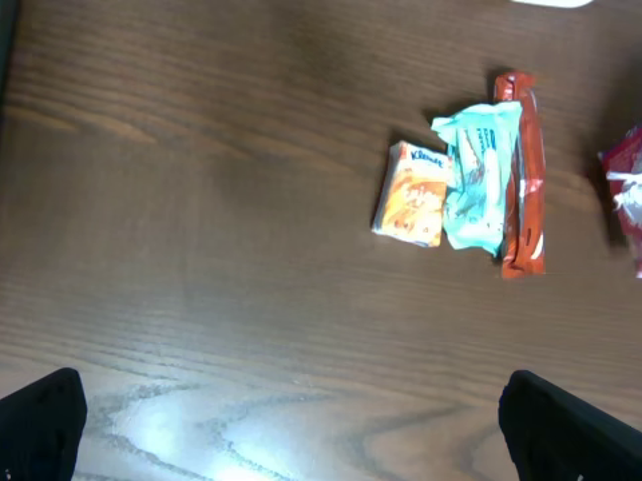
the point at [365, 356] distance to camera: 0.358m
depth reading for the point at [229, 245]: 0.340m
the point at [340, 317] observed depth: 0.356m
sensor-to-point at [474, 227] distance: 0.347m
closer to viewer the point at [365, 392] vs the point at [550, 400]: the point at [550, 400]
the point at [511, 170] camera distance: 0.361m
3D dist the point at [340, 317] to the point at [229, 245]: 0.107m
